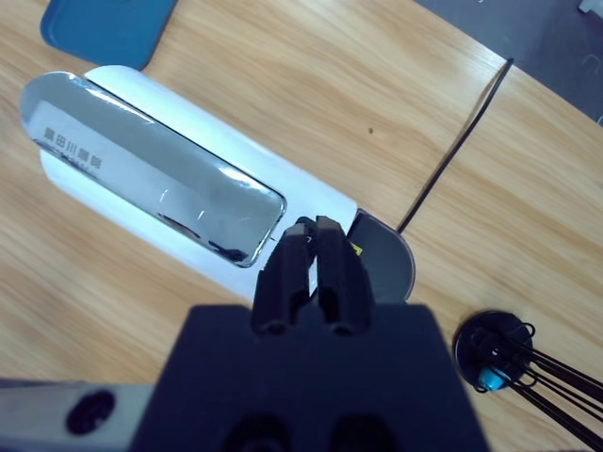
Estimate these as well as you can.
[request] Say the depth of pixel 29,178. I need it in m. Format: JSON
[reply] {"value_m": 0.380}
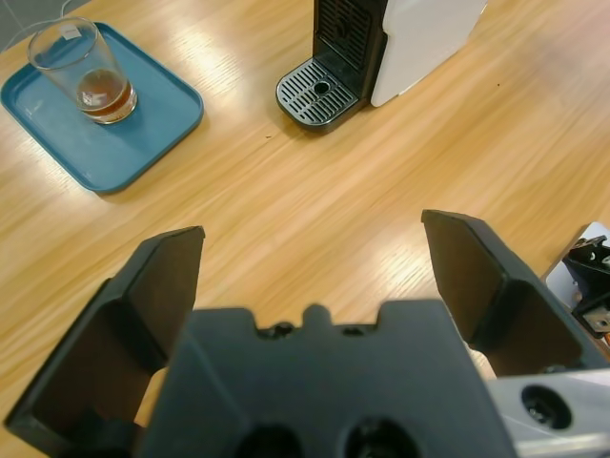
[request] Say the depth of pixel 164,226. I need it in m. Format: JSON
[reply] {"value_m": 0.311}
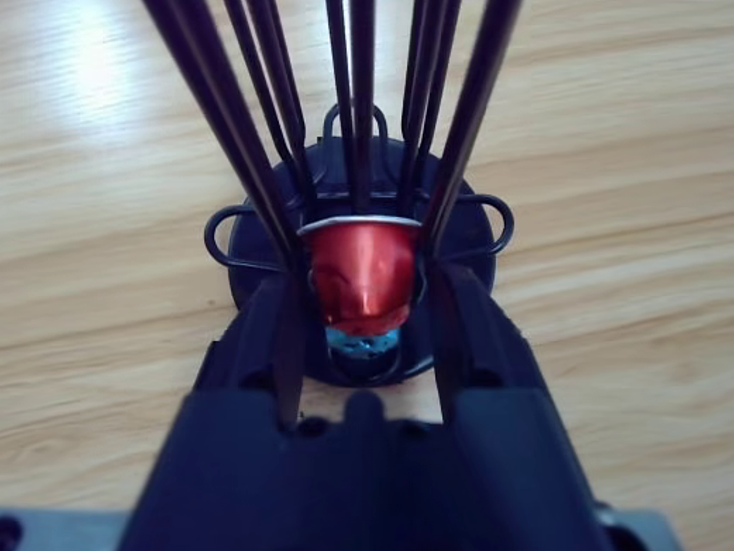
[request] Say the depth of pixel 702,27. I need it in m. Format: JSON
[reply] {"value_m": 0.222}
